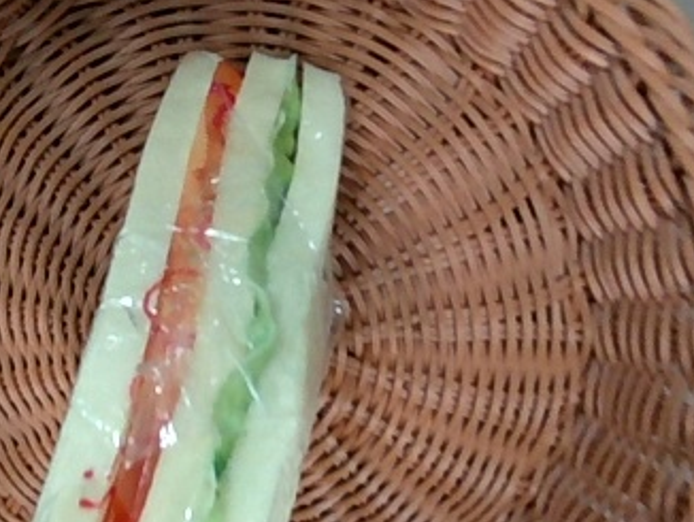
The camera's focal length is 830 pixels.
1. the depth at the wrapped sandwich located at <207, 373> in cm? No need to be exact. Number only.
17
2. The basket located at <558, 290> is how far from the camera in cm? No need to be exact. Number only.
25
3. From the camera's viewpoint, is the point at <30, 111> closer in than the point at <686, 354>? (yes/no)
no
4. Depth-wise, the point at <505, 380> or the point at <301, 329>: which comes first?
point at <301, 329>
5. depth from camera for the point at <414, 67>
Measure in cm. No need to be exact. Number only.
24
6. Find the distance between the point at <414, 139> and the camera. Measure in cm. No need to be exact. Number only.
24
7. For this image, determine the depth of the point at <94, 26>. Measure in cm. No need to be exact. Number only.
25
